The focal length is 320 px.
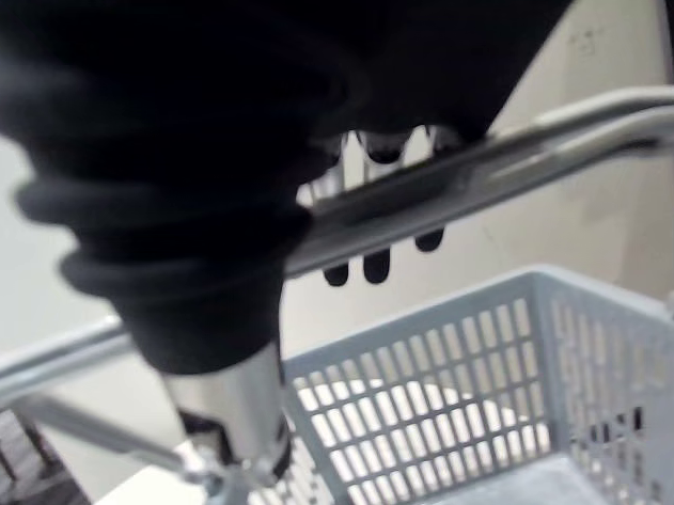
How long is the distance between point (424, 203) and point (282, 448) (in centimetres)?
9.6

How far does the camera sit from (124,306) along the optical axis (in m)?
0.061

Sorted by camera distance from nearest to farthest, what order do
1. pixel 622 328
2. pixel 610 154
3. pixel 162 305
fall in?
pixel 162 305
pixel 610 154
pixel 622 328

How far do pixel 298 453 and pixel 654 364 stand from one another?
263 millimetres

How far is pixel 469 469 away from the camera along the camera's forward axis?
0.291 metres

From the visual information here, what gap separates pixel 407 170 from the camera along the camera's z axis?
3.61 inches

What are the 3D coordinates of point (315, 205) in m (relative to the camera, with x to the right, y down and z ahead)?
(-0.006, -0.014, 0.094)

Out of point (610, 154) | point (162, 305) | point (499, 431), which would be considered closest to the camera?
point (162, 305)

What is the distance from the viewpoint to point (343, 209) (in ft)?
0.296

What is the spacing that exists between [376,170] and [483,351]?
0.693 feet

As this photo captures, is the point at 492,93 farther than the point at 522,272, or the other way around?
the point at 522,272

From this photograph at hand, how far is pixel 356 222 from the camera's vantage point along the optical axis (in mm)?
90

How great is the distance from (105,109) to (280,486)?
1.008 feet

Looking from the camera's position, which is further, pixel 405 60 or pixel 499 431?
pixel 499 431

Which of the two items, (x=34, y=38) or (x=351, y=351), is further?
(x=351, y=351)

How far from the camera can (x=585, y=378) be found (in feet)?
0.791

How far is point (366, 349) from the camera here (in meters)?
0.261

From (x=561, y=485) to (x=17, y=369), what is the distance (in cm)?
36.9

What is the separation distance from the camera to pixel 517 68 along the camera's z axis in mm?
73

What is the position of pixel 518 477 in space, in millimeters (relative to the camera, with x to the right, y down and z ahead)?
(161, 200, 281)

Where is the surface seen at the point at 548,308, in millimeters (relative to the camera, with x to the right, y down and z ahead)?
(167, 44, 257)

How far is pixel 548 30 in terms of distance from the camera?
0.215 ft

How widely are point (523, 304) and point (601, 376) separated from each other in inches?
2.79
